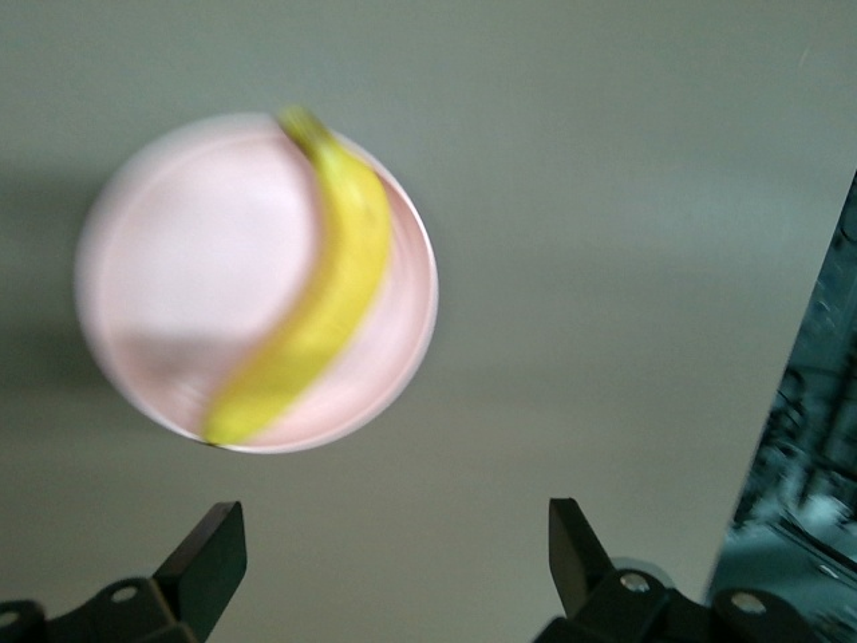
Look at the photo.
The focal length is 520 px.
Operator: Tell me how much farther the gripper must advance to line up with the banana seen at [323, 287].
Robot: Still 6 in.
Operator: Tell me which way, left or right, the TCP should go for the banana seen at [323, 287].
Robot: Left for the banana seen at [323, 287].
